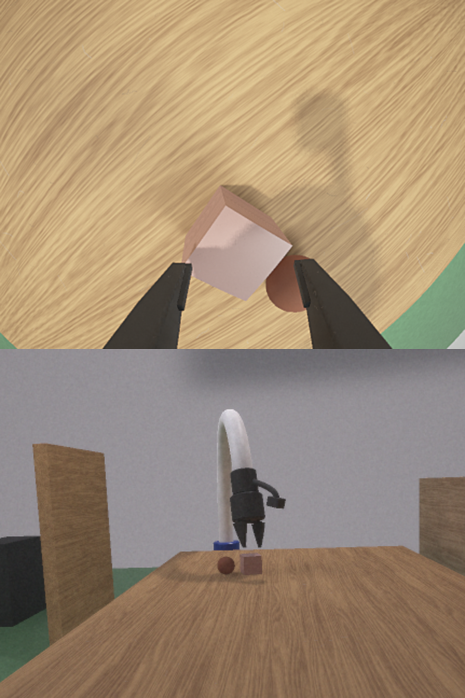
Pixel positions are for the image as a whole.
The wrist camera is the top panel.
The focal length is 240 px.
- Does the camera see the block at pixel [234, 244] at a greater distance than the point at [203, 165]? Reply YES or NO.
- NO.
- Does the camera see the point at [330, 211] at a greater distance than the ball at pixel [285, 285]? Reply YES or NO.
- YES.
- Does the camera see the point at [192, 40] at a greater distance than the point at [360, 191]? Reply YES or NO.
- NO.
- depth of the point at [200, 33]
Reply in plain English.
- Looking through the camera, the point at [200, 33] is about 139 mm away.
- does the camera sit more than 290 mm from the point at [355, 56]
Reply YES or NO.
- NO.
